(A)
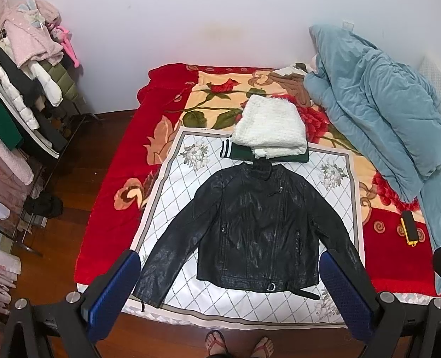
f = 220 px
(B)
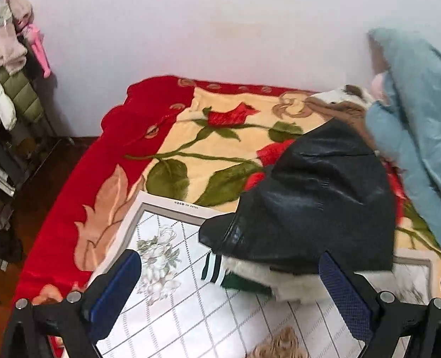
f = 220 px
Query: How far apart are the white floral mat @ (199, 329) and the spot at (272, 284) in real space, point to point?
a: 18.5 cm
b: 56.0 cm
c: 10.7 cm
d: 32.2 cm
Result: a: 18.5 cm
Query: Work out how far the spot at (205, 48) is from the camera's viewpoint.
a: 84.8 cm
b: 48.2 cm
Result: a: 84.8 cm
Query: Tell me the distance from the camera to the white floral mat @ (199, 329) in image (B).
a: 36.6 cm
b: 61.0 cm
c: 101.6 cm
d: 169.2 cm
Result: a: 36.6 cm
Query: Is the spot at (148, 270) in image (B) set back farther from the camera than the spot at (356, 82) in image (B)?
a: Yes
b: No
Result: b: No
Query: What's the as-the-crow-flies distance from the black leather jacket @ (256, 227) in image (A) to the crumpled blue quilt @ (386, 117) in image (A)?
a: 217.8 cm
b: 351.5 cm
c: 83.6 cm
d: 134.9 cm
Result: c: 83.6 cm
